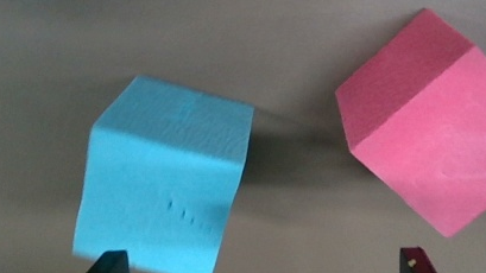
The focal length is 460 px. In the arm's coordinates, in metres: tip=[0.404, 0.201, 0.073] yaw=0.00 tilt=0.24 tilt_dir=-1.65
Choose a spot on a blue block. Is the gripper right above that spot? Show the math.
Blue block: pixel (168, 147)
Spot straight below the gripper: (276, 152)
Offset right in the picture: about -0.038 m
Offset up in the picture: about 0.031 m
Picture right, in the arm's axes = (cos(yaw), sin(yaw)) = (cos(0.00), sin(0.00)) = (1.000, 0.000)
Picture up, in the arm's axes = (-sin(yaw), cos(yaw)) = (0.000, 1.000)
Move = offset right * picture right + offset up * picture up = -0.038 * (1.000, 0.000) + 0.031 * (0.000, 1.000) = (-0.038, 0.031) m
Goal = tip + move = (0.404, 0.201) + (-0.038, 0.031) = (0.366, 0.232) m
Distance to move = sqrt((-0.038)^2 + 0.031^2) = 0.049 m
Lined up (within 0.02 m)? 0.049 >= 0.02, so no
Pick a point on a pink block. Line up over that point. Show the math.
Pink block: pixel (434, 120)
Spot straight below the gripper: (276, 152)
Offset right in the picture: about 0.060 m
Offset up in the picture: about 0.043 m
Picture right, in the arm's axes = (cos(yaw), sin(yaw)) = (cos(0.00), sin(0.00)) = (1.000, 0.000)
Picture up, in the arm's axes = (-sin(yaw), cos(yaw)) = (0.000, 1.000)
Move = offset right * picture right + offset up * picture up = 0.060 * (1.000, 0.000) + 0.043 * (0.000, 1.000) = (0.060, 0.043) m
Goal = tip + move = (0.404, 0.201) + (0.060, 0.043) = (0.464, 0.244) m
Distance to move = sqrt(0.060^2 + 0.043^2) = 0.074 m
Already lined up (within 0.02 m)? 0.074 >= 0.02, so no
